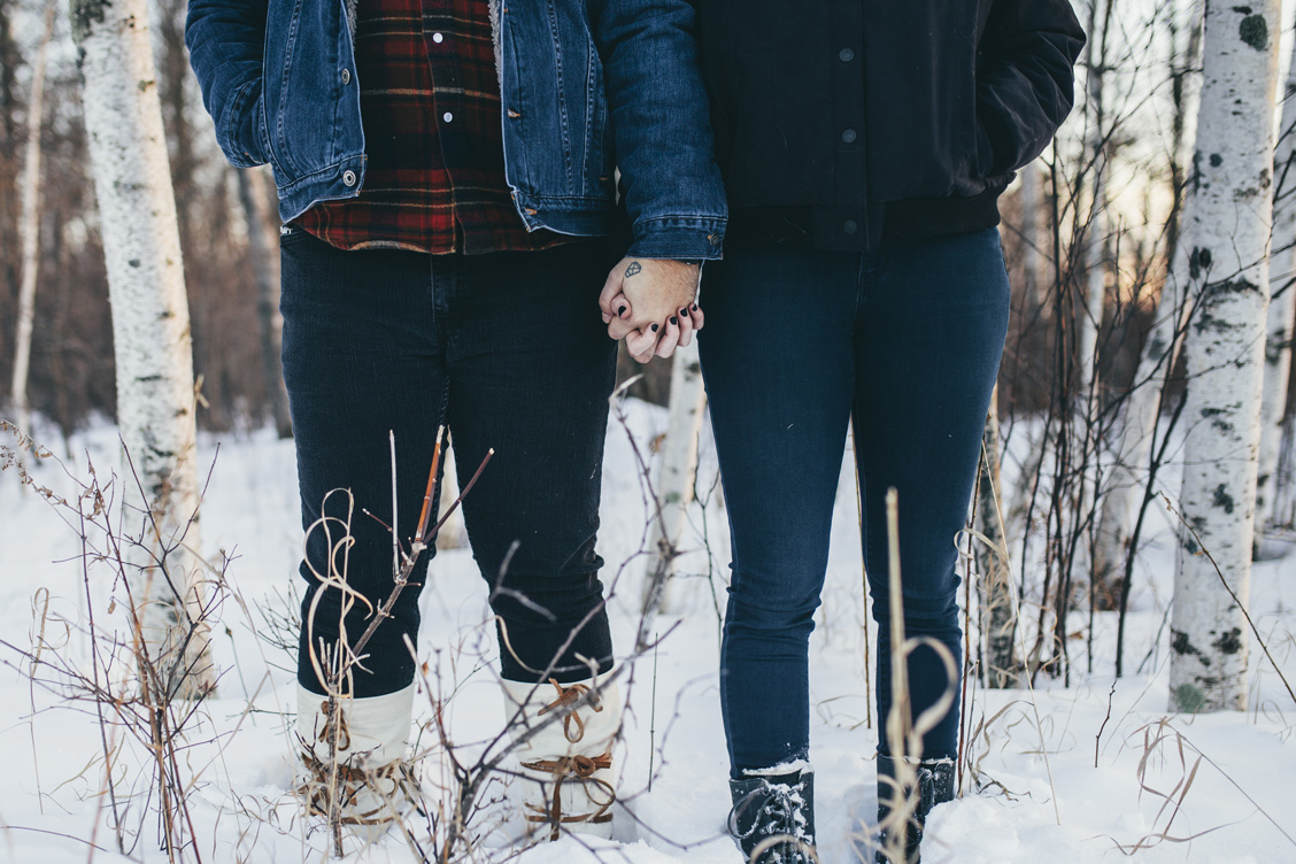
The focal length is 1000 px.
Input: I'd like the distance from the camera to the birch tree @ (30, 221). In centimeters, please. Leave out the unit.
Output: 494
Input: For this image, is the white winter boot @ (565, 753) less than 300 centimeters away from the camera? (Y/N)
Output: Y
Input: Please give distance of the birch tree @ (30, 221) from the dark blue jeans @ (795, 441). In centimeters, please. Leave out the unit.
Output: 483
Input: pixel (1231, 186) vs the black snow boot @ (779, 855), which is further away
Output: pixel (1231, 186)
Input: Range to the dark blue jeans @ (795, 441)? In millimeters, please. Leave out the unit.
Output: 1202
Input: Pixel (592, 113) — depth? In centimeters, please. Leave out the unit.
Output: 126
